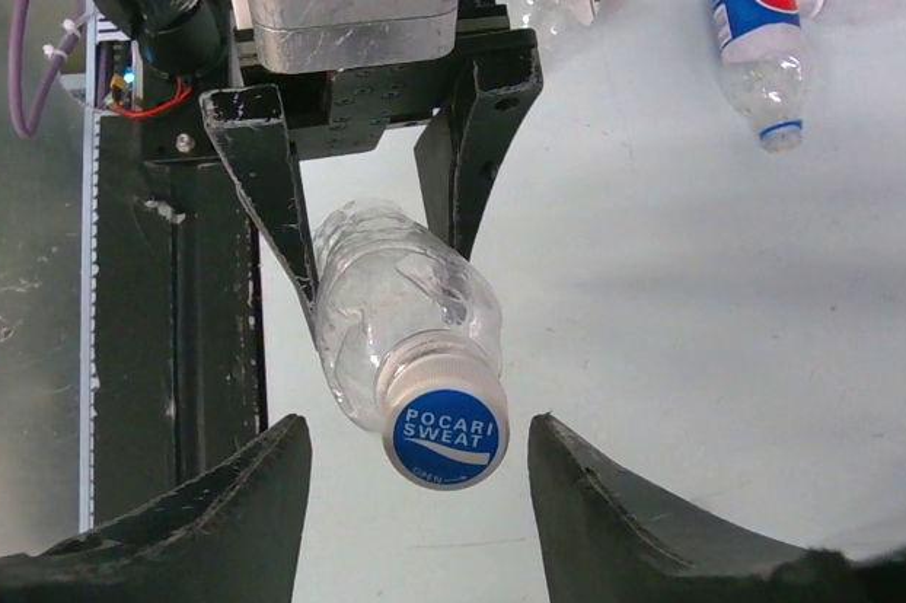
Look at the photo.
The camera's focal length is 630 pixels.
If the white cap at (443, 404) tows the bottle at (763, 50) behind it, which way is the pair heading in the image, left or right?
left
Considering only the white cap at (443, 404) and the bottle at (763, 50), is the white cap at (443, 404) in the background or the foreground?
the foreground
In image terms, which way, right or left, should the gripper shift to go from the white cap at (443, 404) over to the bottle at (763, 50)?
right
